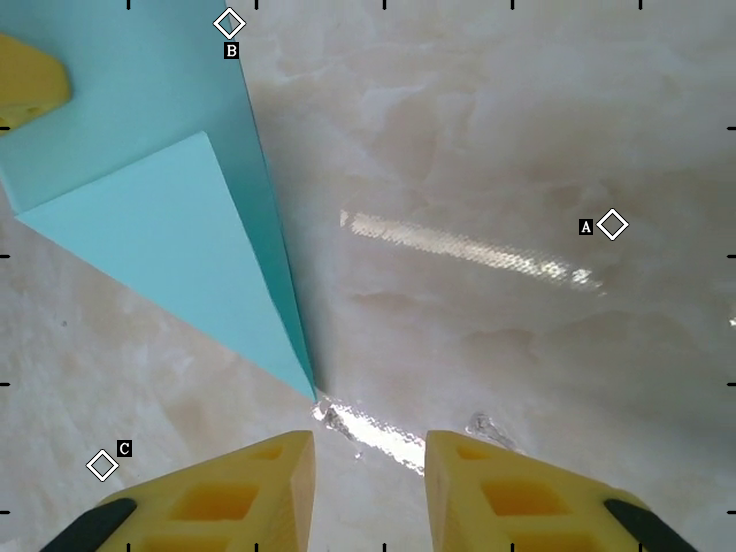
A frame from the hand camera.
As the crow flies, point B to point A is 154 mm.
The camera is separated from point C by 228 mm.
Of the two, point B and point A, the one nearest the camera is point A.
